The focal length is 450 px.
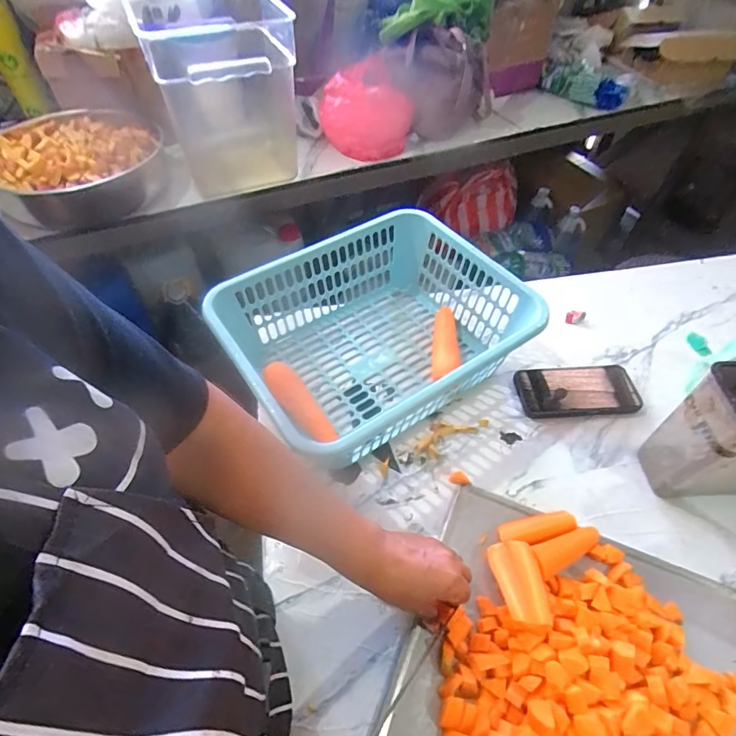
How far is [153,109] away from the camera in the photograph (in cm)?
100.7

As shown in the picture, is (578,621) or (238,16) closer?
(578,621)

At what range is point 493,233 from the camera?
1842mm

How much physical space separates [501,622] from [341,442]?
249 millimetres

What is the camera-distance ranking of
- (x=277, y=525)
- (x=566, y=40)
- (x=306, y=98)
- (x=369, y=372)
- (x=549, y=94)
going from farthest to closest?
1. (x=566, y=40)
2. (x=549, y=94)
3. (x=306, y=98)
4. (x=369, y=372)
5. (x=277, y=525)

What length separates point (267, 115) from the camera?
122.3 cm

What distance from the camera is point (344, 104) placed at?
3.512 feet

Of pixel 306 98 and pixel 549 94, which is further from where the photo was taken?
pixel 549 94

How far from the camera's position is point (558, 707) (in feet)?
1.302

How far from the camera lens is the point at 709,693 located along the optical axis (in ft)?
1.400

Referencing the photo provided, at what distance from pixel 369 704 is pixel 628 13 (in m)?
2.218

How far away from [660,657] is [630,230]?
7.506 ft

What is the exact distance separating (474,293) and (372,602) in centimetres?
45.5

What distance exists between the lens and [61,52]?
97.3 centimetres

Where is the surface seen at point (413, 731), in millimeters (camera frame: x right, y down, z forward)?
(43, 341, 420)

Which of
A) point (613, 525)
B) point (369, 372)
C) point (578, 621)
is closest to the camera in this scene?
point (578, 621)

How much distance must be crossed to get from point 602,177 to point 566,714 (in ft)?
7.640

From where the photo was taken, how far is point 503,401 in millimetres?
662

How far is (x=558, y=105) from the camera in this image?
55.34 inches

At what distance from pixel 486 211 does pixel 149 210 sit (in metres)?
1.294

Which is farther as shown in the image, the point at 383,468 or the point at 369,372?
the point at 369,372

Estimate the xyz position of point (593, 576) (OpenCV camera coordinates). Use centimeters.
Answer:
(24.5, 22.6, 48.7)

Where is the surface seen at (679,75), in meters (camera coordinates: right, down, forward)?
(1.019, -0.957, 1.467)
